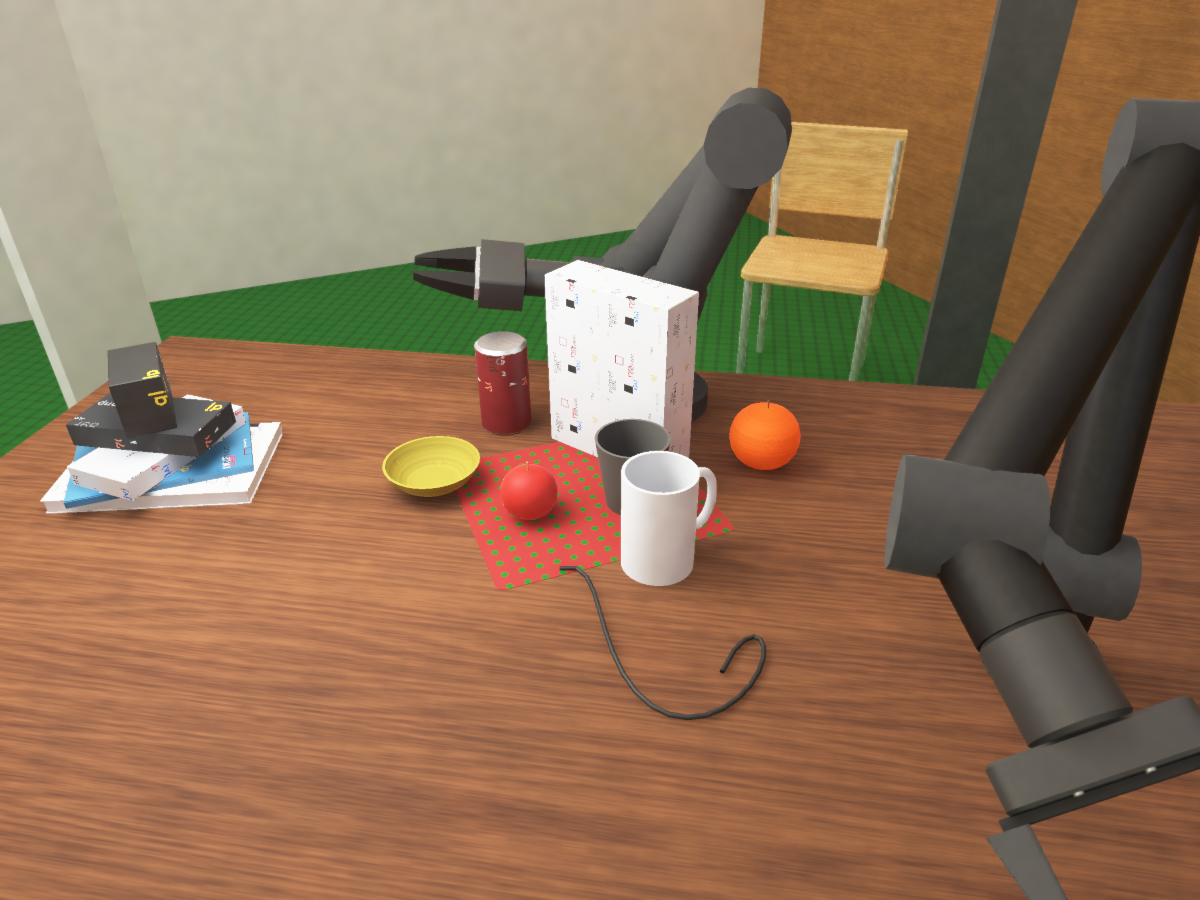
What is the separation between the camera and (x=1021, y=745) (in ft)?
2.244

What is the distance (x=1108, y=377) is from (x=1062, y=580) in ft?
0.528

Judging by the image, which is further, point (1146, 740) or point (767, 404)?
point (767, 404)

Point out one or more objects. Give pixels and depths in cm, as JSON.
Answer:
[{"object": "box", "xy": [140, 390], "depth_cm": 92.0}]

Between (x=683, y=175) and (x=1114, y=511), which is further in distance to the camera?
(x=683, y=175)

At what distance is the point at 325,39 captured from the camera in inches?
138.91

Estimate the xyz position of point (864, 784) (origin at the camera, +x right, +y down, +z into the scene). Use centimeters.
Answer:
(20.6, 26.1, 65.4)

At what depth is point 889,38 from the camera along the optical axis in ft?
11.673

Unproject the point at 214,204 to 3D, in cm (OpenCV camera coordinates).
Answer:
(-168.1, -107.1, 366.0)

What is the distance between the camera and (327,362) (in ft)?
4.207

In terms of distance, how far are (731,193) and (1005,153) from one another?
143.8cm

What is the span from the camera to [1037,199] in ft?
10.129

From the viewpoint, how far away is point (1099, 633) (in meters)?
0.790

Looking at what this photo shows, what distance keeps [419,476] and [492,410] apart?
132mm

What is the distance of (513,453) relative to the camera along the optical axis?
41.74 inches

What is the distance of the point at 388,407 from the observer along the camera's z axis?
3.816 ft

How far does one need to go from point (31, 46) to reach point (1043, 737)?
293.9 cm

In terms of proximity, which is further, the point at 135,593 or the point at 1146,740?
the point at 135,593
